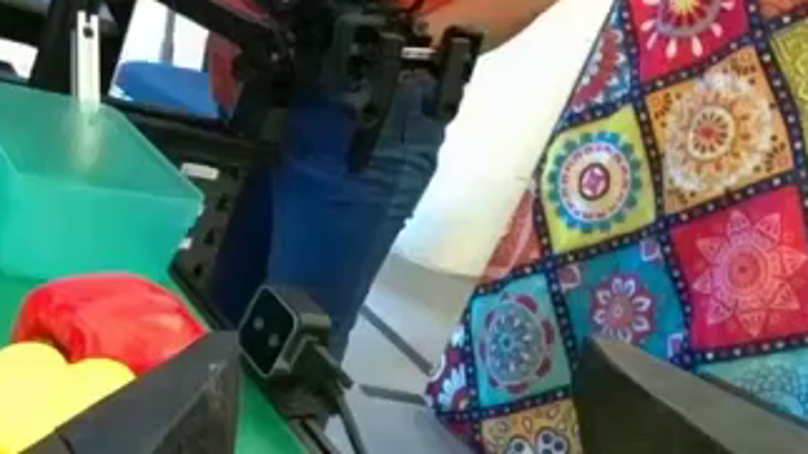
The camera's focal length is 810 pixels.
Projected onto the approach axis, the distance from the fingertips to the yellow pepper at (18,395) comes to 15.7 centimetres.
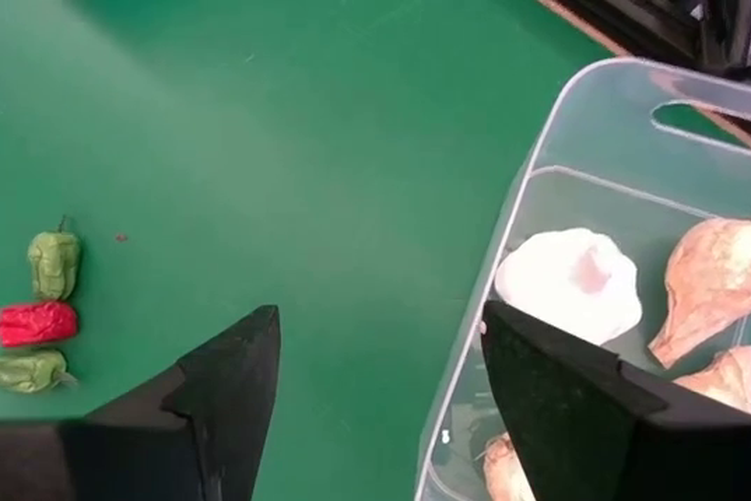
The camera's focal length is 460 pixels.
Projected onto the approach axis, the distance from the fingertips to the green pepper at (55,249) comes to 12.7 centimetres.
